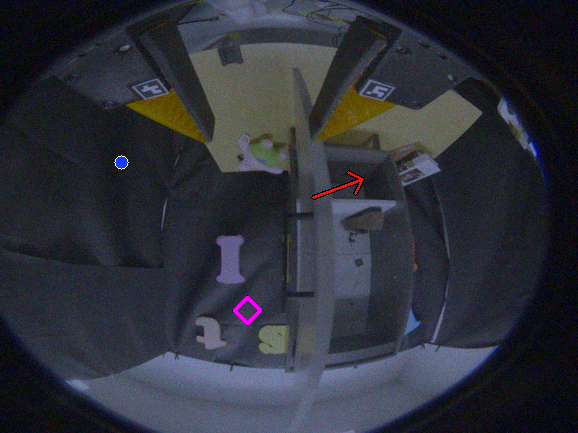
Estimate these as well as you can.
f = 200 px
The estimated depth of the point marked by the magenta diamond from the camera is 91.8 cm.
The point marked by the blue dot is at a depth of 67.1 cm.
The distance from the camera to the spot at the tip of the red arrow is 82.1 cm.
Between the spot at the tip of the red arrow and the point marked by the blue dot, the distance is 115.6 cm.
